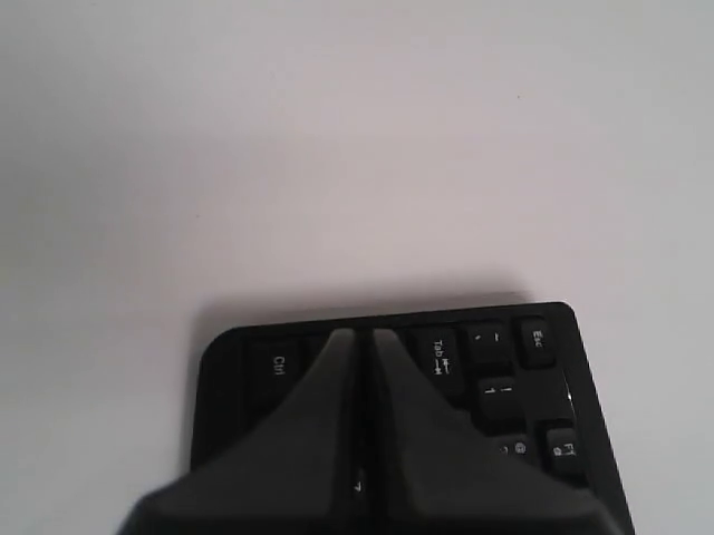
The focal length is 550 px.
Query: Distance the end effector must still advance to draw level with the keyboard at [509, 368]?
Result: 6.8 centimetres.
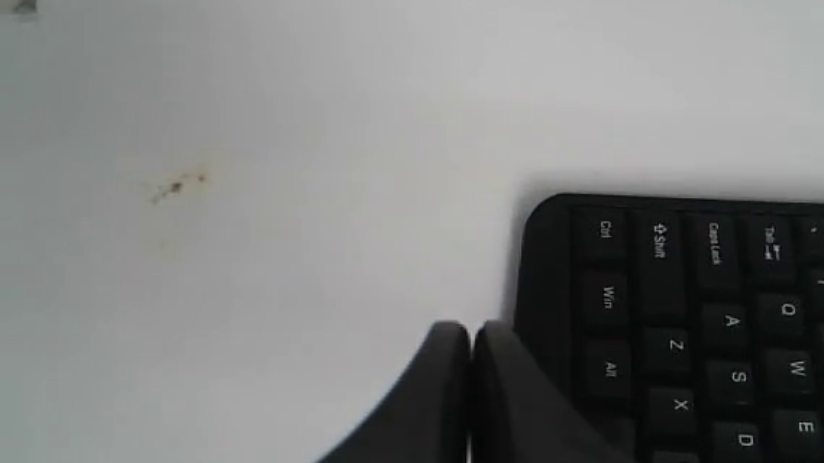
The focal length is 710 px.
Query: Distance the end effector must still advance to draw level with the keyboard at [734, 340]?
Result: 10.1 centimetres.
